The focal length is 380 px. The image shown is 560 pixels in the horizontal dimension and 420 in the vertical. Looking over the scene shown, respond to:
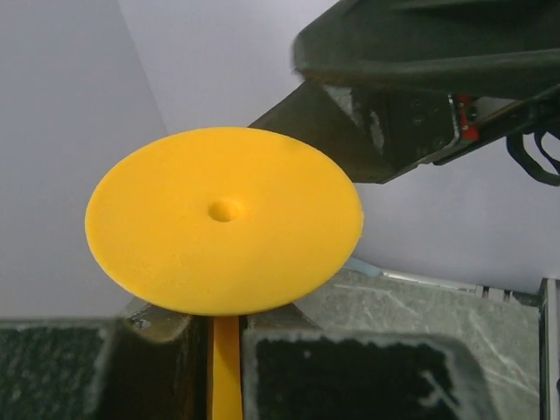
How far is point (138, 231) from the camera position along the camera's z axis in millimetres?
92

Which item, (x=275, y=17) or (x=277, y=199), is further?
(x=275, y=17)

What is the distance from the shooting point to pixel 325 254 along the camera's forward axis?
91mm

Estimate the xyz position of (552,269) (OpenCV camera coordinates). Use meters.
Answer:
(0.418, 0.092, 0.610)

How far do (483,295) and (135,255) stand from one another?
684 mm

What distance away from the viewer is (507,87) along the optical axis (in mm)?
118

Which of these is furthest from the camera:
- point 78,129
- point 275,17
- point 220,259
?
point 78,129

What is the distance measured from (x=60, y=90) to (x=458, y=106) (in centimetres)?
65.4

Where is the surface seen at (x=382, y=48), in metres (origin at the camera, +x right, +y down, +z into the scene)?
(0.028, -0.045, 0.107)

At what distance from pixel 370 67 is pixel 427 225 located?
1.974ft

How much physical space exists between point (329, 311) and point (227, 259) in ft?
1.977

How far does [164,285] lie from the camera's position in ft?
0.269

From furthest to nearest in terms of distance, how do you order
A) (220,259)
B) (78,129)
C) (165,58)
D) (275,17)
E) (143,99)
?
(143,99) > (165,58) > (78,129) > (275,17) > (220,259)

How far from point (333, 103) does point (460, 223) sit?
1.740 feet

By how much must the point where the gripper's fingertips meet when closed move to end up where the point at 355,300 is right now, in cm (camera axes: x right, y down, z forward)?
(14.9, 14.0, 52.2)

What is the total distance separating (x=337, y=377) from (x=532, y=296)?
2.343 feet

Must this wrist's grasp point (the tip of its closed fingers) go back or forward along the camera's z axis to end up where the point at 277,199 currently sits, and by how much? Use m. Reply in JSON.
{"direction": "back", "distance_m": 0.045}

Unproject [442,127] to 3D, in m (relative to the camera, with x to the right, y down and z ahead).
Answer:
(0.065, -0.033, 0.157)

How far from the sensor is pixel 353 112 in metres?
0.179

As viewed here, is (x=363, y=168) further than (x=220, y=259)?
Yes

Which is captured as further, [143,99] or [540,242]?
[143,99]

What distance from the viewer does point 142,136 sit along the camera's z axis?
76.4 cm

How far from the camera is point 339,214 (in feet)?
0.330

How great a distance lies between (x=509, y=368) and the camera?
1.709 ft

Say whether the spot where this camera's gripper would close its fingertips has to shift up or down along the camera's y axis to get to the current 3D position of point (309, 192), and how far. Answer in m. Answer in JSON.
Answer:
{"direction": "up", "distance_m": 0.023}

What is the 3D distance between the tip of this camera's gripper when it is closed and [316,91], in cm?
8.4

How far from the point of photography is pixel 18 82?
0.551m
